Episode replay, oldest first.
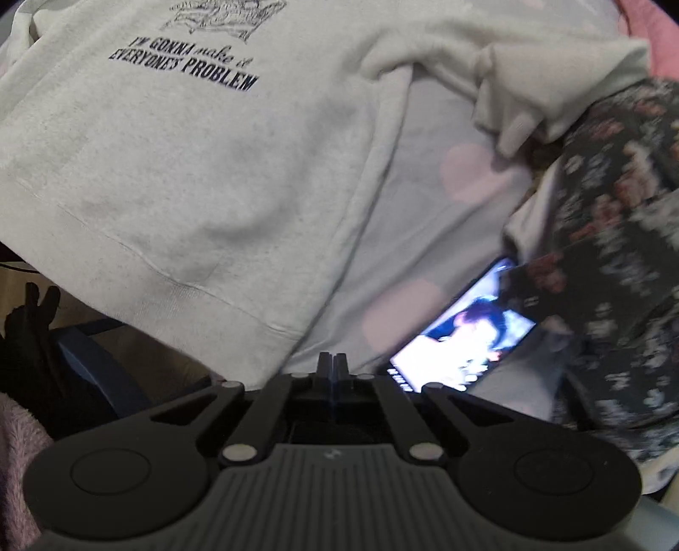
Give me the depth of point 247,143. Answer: 23.0 cm
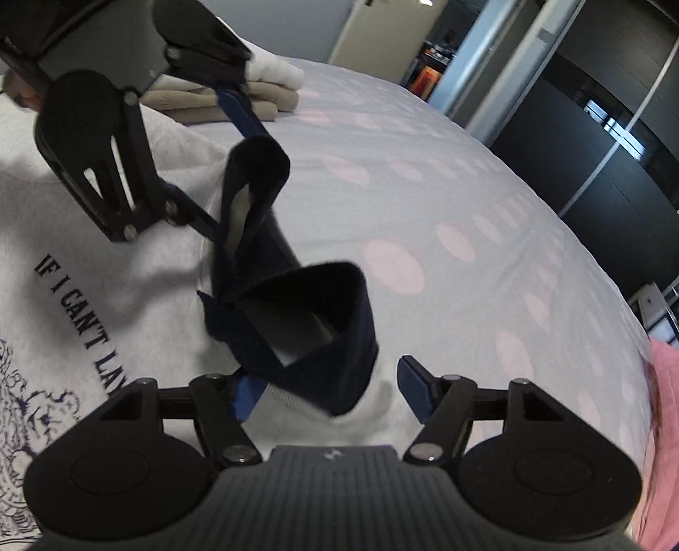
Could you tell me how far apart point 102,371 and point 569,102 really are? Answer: 240.3 cm
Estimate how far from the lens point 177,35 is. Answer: 10.6 cm
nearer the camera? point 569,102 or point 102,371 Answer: point 102,371
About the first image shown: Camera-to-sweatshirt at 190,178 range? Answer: 22.6 cm
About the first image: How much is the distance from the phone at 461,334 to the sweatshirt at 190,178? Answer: 25.0 cm
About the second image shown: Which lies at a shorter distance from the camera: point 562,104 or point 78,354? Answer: point 78,354
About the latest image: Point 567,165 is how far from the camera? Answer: 153.5 cm
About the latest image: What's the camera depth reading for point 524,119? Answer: 169.3 cm
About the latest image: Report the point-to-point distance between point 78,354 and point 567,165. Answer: 228.0 cm
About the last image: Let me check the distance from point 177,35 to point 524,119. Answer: 231.5 cm
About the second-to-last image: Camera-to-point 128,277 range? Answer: 22.0 cm
